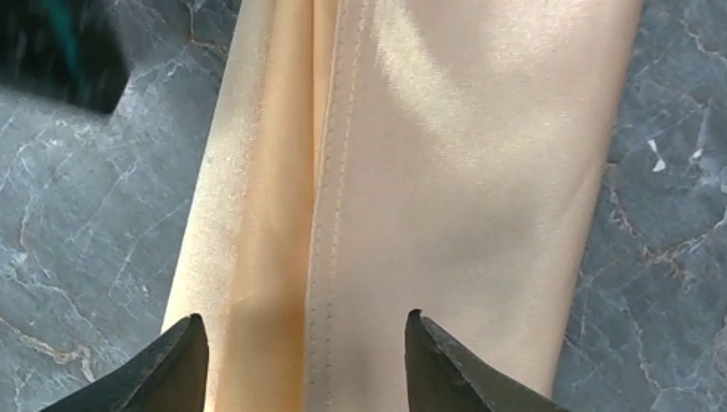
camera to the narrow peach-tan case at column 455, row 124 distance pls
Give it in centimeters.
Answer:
About 16.7 cm
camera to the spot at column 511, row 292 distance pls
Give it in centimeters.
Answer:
About 17.4 cm
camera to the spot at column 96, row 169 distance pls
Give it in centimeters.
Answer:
About 18.0 cm
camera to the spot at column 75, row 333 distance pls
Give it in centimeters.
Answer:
About 18.5 cm
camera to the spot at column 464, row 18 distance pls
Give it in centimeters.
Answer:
About 16.5 cm
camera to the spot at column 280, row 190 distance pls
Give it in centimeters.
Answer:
About 16.5 cm
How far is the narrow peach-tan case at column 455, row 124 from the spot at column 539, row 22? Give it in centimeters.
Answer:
About 3.2 cm
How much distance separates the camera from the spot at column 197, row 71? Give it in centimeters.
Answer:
About 17.8 cm
